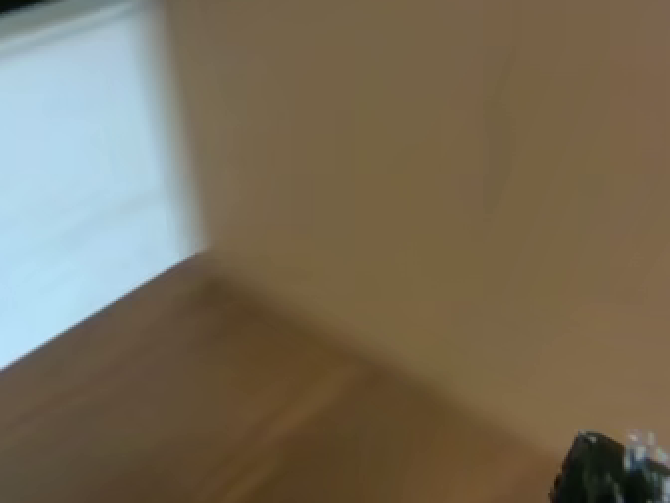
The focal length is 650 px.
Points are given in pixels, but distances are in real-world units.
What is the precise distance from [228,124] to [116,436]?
37.9 centimetres

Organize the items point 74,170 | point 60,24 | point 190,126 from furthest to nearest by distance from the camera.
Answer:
1. point 190,126
2. point 74,170
3. point 60,24

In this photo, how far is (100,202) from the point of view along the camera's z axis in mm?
763

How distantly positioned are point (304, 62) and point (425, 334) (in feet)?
1.024

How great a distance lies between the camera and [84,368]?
741 mm

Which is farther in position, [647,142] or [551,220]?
[551,220]

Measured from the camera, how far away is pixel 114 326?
0.805 meters

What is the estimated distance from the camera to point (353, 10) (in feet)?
1.951

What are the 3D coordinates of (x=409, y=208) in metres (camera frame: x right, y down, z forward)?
(0.070, -0.041, 0.659)

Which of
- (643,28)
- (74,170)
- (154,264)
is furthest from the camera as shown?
(154,264)

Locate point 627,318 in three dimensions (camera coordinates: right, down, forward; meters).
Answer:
(0.233, 0.055, 0.570)

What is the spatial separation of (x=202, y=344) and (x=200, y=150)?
0.807ft

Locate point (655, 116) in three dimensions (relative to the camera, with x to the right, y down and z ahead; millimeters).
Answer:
(214, -91, 487)

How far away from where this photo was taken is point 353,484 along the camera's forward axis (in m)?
0.625

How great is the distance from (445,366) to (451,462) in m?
0.109

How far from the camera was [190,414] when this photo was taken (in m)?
0.691

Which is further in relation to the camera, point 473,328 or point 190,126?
point 190,126

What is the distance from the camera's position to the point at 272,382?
2.404ft

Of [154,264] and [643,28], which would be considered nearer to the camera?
[643,28]

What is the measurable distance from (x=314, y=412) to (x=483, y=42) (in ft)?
1.297

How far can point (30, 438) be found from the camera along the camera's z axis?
2.139 ft

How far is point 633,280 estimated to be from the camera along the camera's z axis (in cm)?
55.2

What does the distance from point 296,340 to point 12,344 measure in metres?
0.347
